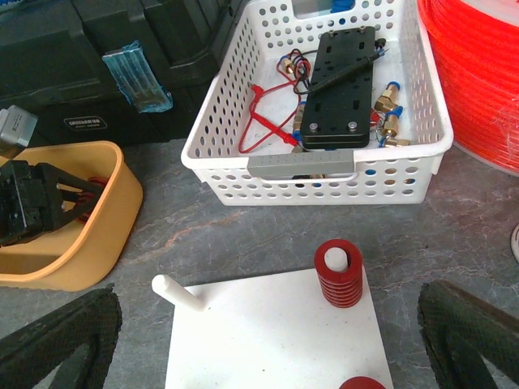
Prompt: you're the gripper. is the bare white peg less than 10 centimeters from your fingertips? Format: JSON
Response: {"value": false}

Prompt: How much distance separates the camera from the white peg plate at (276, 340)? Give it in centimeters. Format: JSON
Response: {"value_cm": 22.6}

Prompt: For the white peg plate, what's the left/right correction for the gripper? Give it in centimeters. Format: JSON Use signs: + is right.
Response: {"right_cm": 1.1}

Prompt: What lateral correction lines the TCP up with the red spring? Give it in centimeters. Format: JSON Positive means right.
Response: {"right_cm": 4.8}

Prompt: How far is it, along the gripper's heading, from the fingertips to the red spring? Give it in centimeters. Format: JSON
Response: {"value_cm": 7.8}

